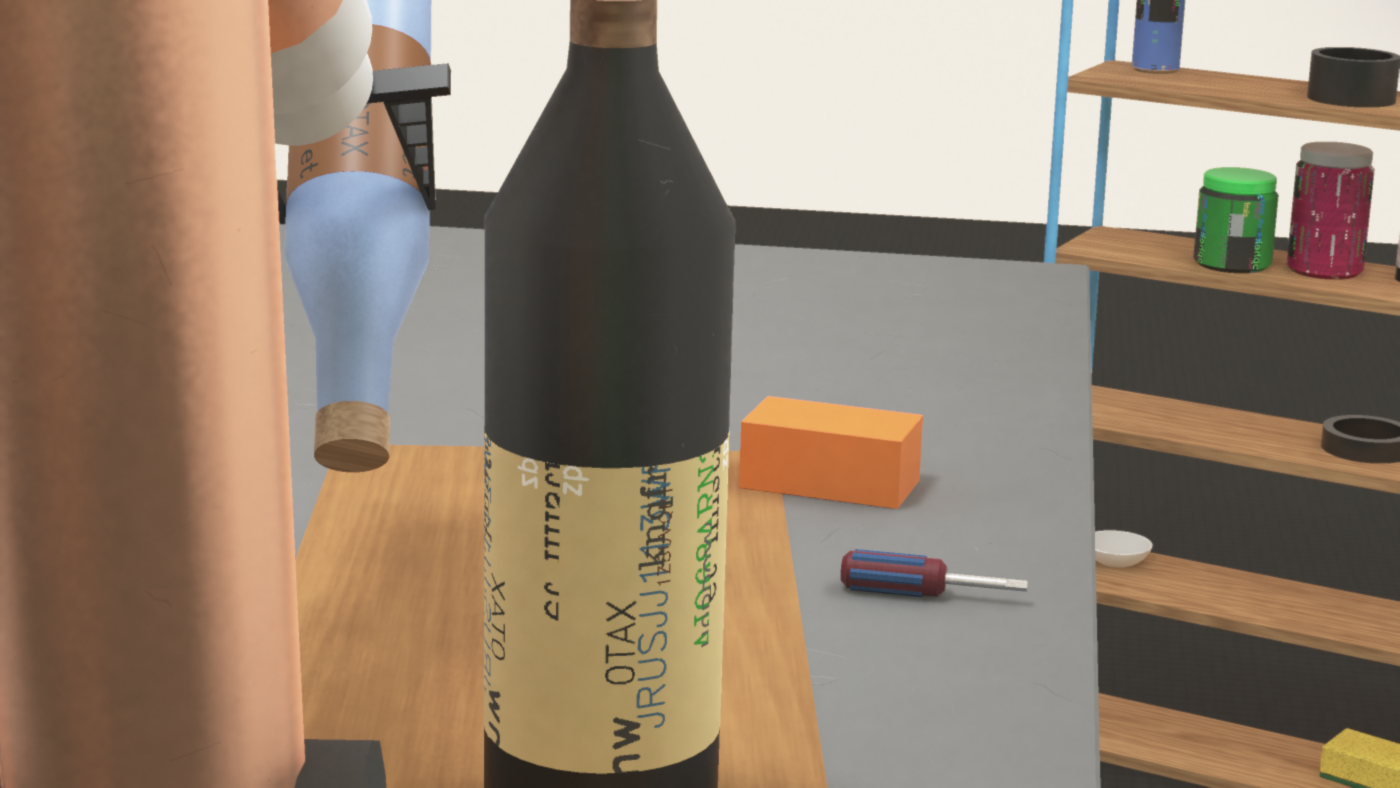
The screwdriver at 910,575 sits 46 inches from the camera.
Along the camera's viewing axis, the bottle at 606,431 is 34 inches out.
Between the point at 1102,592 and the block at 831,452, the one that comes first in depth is the block at 831,452.
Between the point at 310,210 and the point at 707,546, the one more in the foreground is the point at 707,546.
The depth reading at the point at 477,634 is 44 inches.
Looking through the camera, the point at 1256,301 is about 194 inches away.
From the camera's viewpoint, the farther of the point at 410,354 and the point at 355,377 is the point at 410,354.
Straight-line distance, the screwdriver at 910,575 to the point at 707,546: 11 inches.
